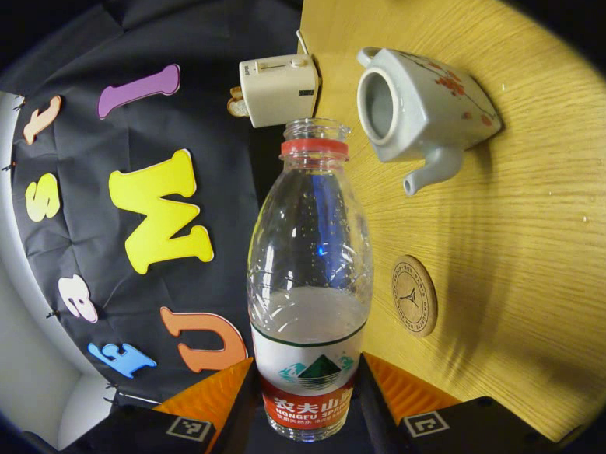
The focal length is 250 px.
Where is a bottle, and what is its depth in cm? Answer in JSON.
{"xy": [309, 281], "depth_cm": 9.2}
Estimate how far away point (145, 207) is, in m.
0.511
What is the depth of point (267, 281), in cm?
9.6
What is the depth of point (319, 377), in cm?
9.8
